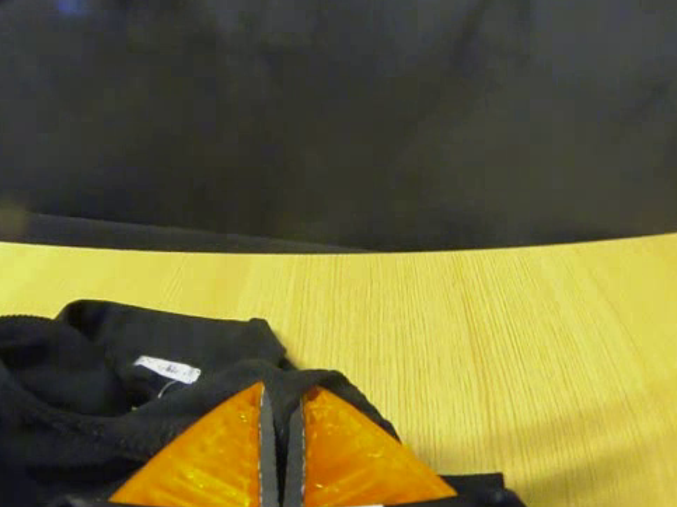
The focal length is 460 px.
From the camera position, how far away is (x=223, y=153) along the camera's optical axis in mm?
446

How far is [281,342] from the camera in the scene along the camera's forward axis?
1.025ft

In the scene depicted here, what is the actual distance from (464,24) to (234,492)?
404 mm

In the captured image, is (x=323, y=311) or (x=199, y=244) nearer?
(x=323, y=311)

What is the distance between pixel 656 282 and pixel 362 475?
0.351 metres

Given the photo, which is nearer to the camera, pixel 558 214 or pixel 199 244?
pixel 558 214

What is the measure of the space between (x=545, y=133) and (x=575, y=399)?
0.890 ft

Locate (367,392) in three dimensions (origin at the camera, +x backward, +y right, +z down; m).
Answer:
(-0.270, 0.020, 0.095)

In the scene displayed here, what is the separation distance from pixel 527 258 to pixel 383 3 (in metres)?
0.272

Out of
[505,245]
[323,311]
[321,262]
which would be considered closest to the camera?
[323,311]

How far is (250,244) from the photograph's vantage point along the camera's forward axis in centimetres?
50.6

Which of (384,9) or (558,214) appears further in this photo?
(558,214)

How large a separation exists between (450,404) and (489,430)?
3.1 cm

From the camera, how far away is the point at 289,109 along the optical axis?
411 millimetres

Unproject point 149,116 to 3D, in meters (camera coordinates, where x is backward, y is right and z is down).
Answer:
(-0.429, -0.192, -0.160)

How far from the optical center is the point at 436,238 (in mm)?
471

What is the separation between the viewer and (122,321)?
308 mm

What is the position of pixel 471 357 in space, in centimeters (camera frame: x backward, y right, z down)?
(-28.5, 8.8, 7.6)

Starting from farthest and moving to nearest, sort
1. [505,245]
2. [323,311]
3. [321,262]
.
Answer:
[505,245]
[321,262]
[323,311]

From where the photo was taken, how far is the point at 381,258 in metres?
0.384

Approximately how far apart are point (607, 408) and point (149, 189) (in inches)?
19.30

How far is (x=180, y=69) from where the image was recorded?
39.5cm

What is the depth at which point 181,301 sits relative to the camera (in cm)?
35.7
